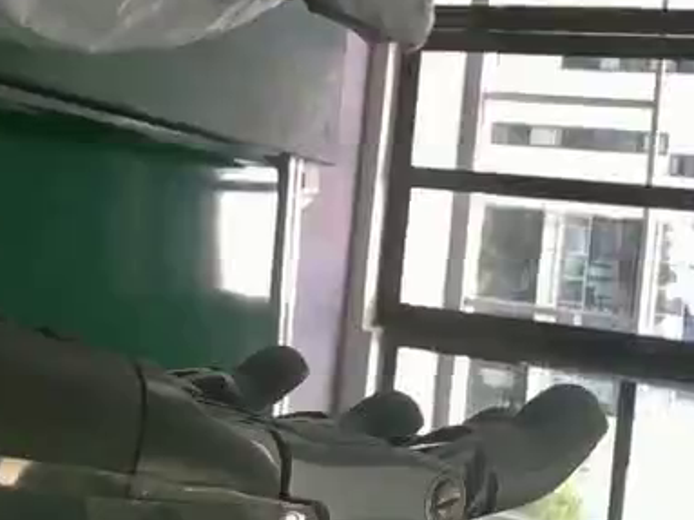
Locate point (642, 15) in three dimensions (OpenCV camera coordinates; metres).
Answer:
(1.183, -0.979, 3.005)

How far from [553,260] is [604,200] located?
0.32 metres

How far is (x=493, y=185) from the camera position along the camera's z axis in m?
3.26

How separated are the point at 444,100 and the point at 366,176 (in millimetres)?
536

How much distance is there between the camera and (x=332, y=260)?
3046 mm

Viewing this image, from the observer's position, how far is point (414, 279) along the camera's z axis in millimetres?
3357

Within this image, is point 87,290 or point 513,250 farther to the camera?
point 513,250

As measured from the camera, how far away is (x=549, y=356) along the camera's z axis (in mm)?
3163

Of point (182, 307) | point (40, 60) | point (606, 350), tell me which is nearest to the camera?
point (40, 60)

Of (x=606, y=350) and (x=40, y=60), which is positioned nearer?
(x=40, y=60)

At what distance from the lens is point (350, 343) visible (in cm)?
320.7

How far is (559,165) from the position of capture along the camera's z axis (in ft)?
10.41

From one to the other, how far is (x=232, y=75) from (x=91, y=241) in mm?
193

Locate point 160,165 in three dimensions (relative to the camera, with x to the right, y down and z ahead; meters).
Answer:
(-0.166, -0.085, 0.709)

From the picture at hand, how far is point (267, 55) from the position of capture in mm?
756

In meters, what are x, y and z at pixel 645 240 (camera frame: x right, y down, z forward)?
(1.189, -0.080, 3.045)

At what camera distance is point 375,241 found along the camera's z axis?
3.19 metres

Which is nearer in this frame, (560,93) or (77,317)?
(77,317)

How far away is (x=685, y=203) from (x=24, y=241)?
2.86 meters

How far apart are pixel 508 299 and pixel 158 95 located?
2.80 meters

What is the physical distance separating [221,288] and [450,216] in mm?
2567

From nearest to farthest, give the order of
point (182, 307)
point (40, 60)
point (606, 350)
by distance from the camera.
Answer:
point (40, 60), point (182, 307), point (606, 350)

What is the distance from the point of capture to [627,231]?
10.083 ft
